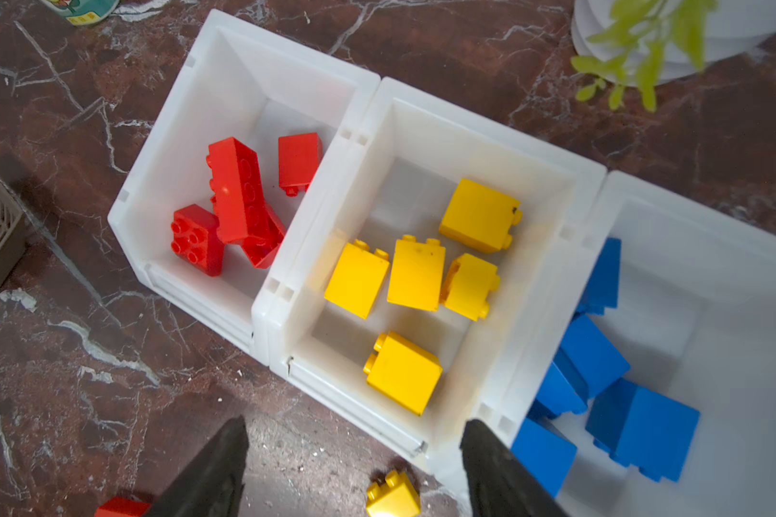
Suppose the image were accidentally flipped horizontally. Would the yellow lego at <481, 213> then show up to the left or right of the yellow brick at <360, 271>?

left

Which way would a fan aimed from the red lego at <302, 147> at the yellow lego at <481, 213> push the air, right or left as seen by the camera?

right

